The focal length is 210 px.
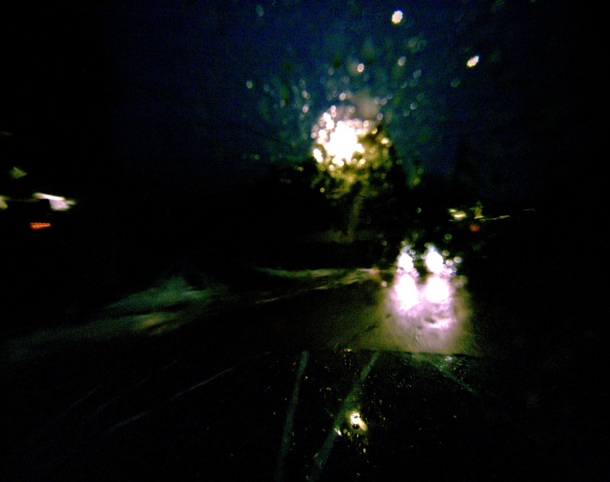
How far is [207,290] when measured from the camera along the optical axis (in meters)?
8.28

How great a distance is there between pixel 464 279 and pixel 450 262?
6.41 ft

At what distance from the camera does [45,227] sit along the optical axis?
4.85 meters

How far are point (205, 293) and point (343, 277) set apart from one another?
5728 mm

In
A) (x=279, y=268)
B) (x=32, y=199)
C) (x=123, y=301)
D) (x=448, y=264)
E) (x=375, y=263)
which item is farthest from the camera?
(x=375, y=263)

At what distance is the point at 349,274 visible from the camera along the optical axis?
10.6 meters

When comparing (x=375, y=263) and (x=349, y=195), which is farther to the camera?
(x=375, y=263)

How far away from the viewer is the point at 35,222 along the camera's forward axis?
4.77m

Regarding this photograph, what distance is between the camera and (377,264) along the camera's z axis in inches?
556

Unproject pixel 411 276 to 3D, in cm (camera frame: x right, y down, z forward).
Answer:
(500, 157, 1016)

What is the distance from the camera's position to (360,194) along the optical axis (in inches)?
513

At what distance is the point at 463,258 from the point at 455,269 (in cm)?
659

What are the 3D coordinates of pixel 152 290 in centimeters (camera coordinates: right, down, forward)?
(-552, 168, 767)

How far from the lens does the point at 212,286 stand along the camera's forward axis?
9275mm

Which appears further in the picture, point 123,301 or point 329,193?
point 329,193

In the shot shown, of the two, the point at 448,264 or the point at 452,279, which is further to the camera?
the point at 448,264

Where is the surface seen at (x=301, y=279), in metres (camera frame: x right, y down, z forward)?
(-0.22, 1.61, 9.65)

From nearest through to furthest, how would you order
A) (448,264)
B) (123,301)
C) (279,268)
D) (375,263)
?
1. (123,301)
2. (448,264)
3. (279,268)
4. (375,263)

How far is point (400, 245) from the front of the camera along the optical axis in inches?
646

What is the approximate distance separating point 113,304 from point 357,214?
36.9 feet

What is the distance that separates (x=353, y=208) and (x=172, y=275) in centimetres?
1076

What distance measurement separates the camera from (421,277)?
32.0ft

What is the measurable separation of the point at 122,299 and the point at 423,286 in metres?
11.8
